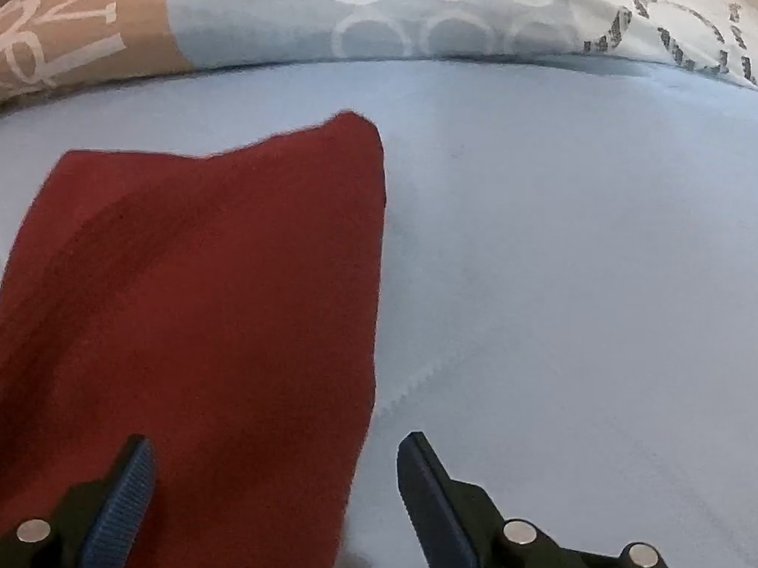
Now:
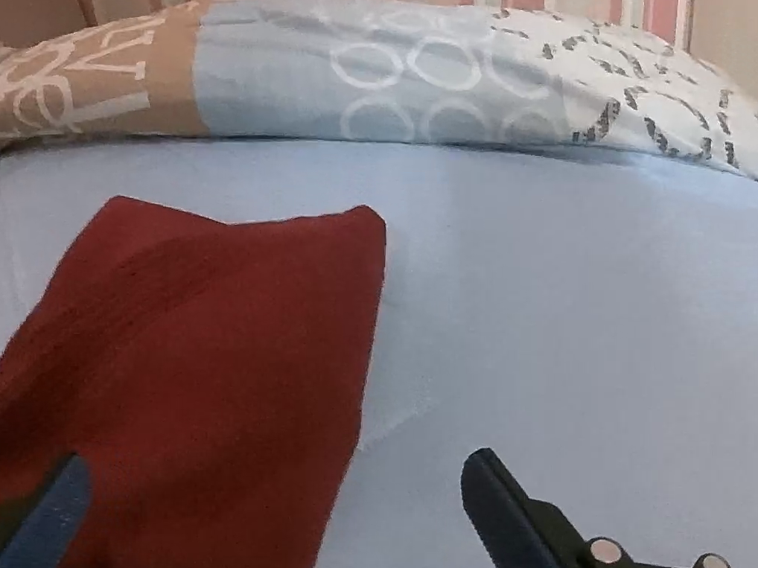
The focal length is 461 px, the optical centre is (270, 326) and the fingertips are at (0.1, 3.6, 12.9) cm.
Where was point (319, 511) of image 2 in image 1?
[335, 495]
